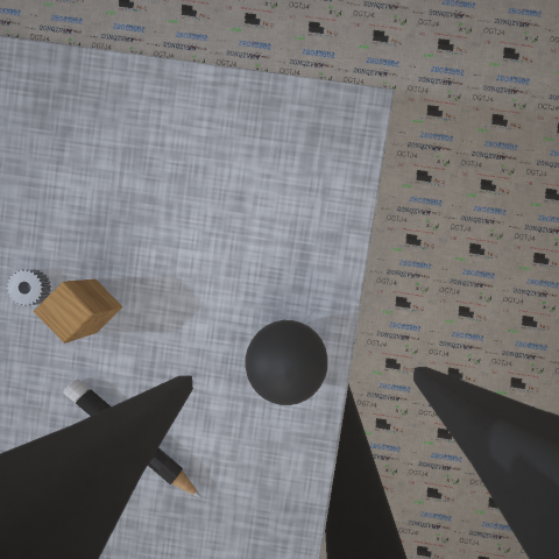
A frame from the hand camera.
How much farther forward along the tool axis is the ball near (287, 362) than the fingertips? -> 5.5 centimeters
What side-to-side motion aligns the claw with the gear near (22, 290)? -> left by 21.4 centimeters
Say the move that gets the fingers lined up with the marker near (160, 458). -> left by 10.7 centimeters, then down by 10.5 centimeters
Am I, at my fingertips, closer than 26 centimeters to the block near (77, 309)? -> yes
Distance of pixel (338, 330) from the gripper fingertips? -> 11.4 centimeters
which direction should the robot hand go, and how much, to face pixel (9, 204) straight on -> left by 22.6 centimeters, then up by 8.8 centimeters
